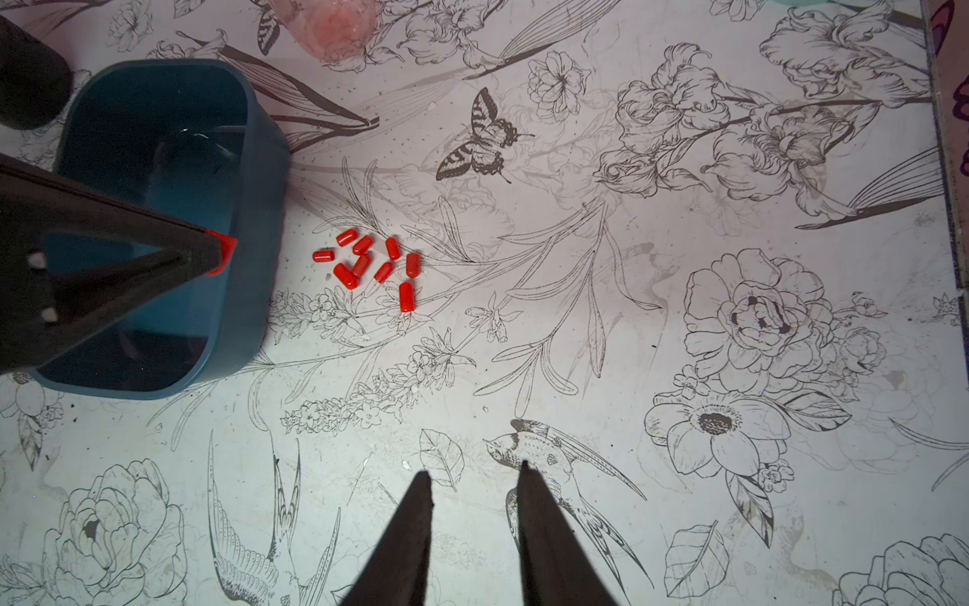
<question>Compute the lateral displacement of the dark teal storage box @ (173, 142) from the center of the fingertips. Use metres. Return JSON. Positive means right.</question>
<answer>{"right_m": -0.303}</answer>
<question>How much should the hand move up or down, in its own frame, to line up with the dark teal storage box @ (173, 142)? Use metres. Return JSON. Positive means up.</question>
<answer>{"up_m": 0.065}</answer>
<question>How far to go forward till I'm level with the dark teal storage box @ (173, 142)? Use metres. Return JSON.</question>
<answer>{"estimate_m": 0.300}</answer>
